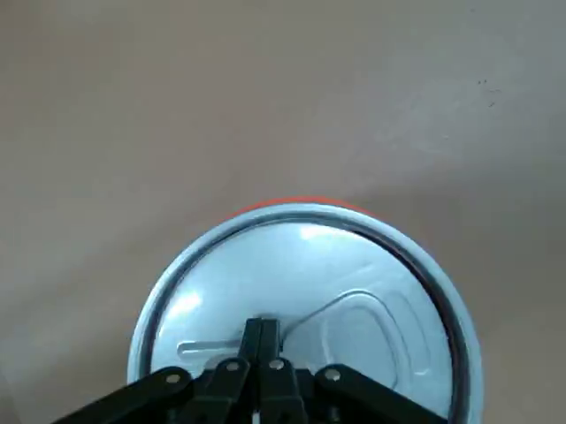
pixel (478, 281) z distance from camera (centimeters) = 36
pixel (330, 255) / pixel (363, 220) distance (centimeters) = 2
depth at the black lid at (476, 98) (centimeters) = Not in the image
